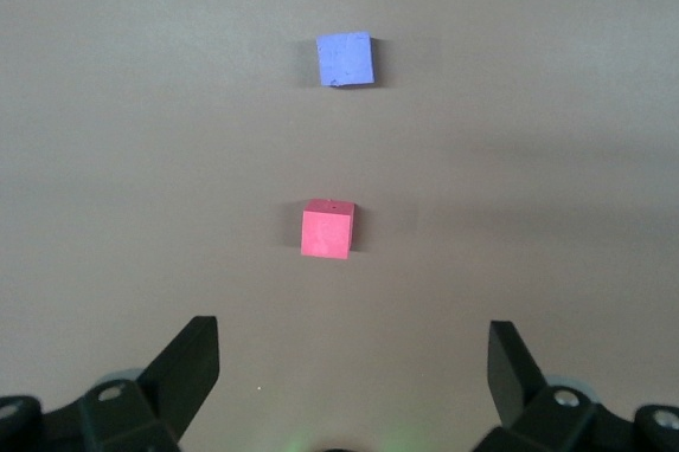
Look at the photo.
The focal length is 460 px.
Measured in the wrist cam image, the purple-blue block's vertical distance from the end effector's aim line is 170 millimeters up.
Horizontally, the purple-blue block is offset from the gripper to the left.
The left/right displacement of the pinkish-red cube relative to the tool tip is 60 millimeters left.
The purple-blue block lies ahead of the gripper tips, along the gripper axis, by 389 millimeters.
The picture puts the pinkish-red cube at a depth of 577 millimeters.
